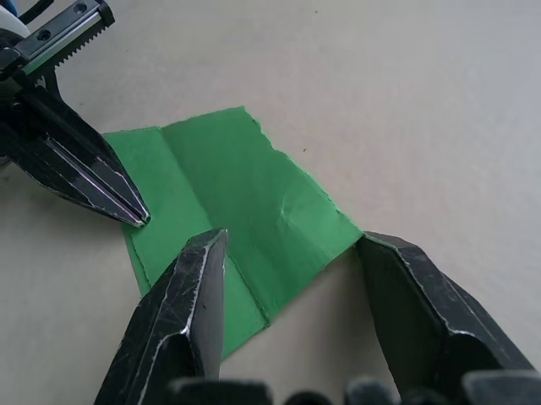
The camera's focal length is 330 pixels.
Prompt: How far off is the spot at pixel (179, 196) from whoever took this picture? No need to be exact. Reply in plain English.
Response: The depth is 14cm.

Prompt: Of the spot at pixel (176, 294) and the spot at pixel (204, 175), which lies nearer to the camera? Reply in plain English.
Response: Pretty sure it's the spot at pixel (176, 294).

Prompt: I want to know how far the spot at pixel (476, 285) is from the camera. No need to be exact. Reply in plain English.
Response: The spot at pixel (476, 285) sits about 9cm away.

